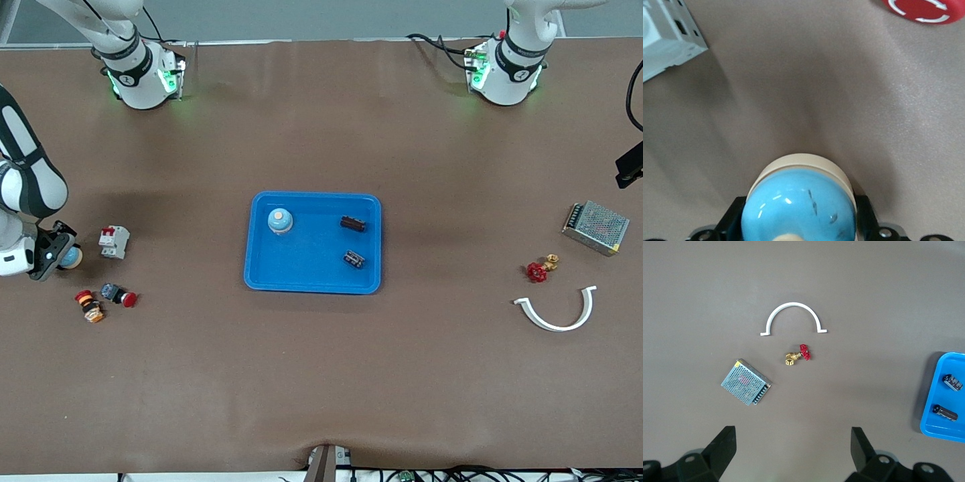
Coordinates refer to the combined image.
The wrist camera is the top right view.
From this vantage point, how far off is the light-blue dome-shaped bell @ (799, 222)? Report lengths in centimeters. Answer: The light-blue dome-shaped bell @ (799, 222) sits about 11.7 centimeters away.
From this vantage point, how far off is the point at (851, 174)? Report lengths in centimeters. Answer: The point at (851, 174) sits about 14.7 centimeters away.
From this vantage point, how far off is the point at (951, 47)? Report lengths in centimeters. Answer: The point at (951, 47) sits about 12.7 centimeters away.
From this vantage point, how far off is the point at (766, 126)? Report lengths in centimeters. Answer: The point at (766, 126) sits about 14.9 centimeters away.
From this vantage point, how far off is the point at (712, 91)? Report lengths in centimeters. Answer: The point at (712, 91) sits about 15.0 centimeters away.
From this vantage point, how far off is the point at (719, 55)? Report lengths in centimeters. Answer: The point at (719, 55) sits about 14.5 centimeters away.
